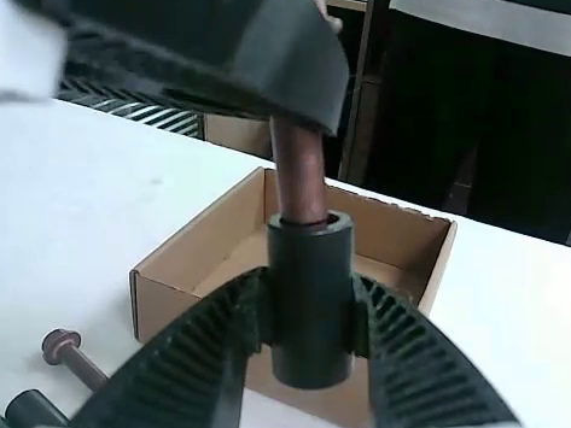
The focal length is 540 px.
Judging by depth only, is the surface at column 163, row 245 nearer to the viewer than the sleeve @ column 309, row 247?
No.

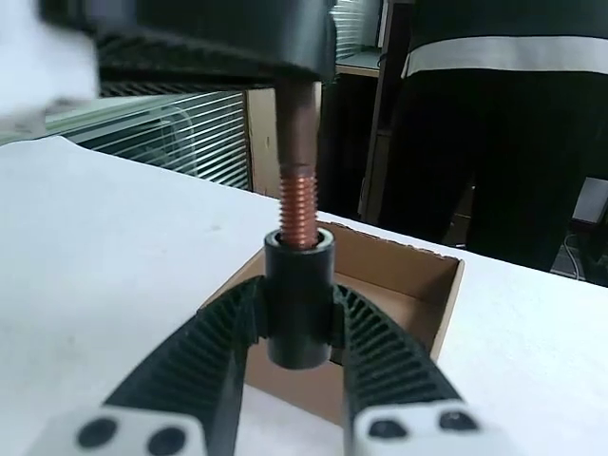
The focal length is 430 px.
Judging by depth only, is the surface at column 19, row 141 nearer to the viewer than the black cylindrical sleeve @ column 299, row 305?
No.

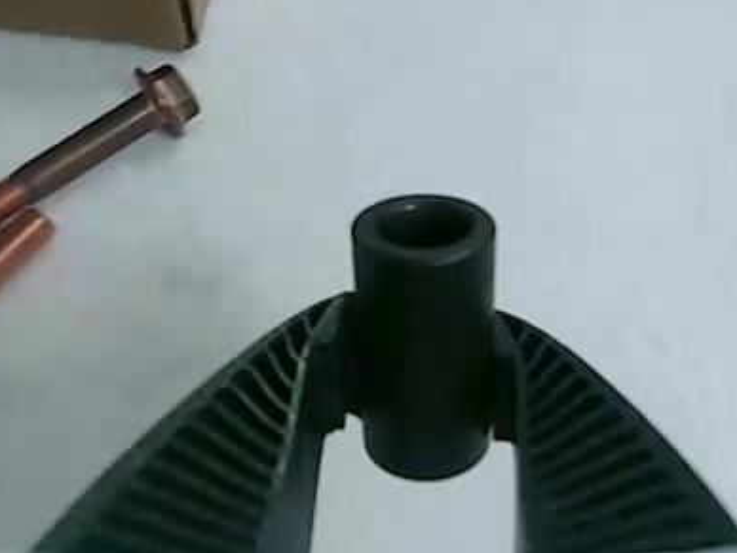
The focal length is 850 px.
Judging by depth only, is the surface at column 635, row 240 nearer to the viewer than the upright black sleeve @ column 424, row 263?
No.

